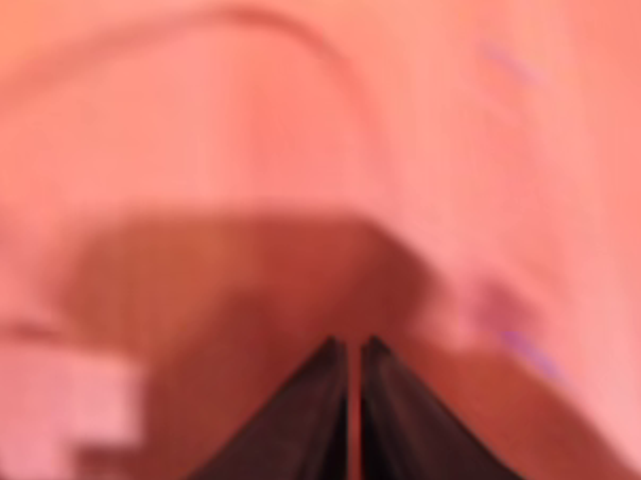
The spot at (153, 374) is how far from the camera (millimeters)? 241 mm
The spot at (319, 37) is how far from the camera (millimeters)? 263 mm
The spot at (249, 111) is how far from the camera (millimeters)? 258 mm
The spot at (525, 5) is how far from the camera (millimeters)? 267 mm
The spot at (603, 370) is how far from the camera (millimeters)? 243 mm
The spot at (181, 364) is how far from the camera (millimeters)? 241 mm
